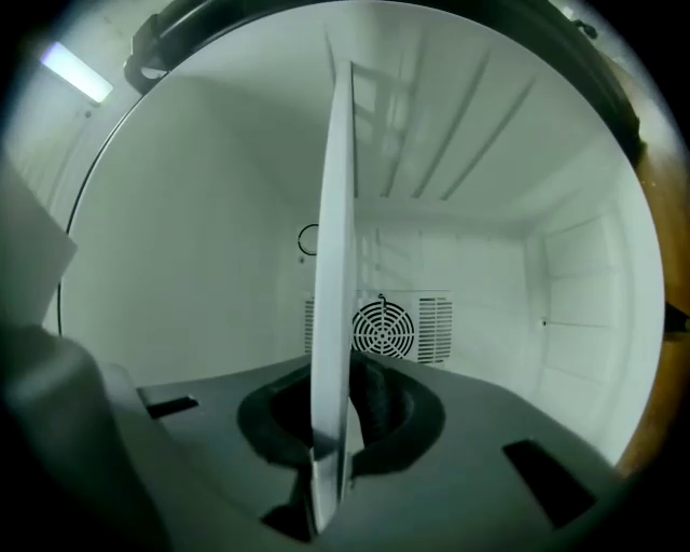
Depth reading at the spot at column 290, row 202? (Unit: centimeters) Answer: ~21.1 cm
Find a round fan grille. Give the pixel, then the depth in centimeters. Answer: column 383, row 328, 19.4 cm
Work out how far the spot at column 421, row 352 is from the camera's viewpoint. (Unit: centimeters) Answer: ~18.8 cm
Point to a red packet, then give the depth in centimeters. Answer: There isn't a red packet in this view.
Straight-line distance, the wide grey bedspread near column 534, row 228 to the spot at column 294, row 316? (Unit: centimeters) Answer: I can't answer that: there isn't a wide grey bedspread in the photo.
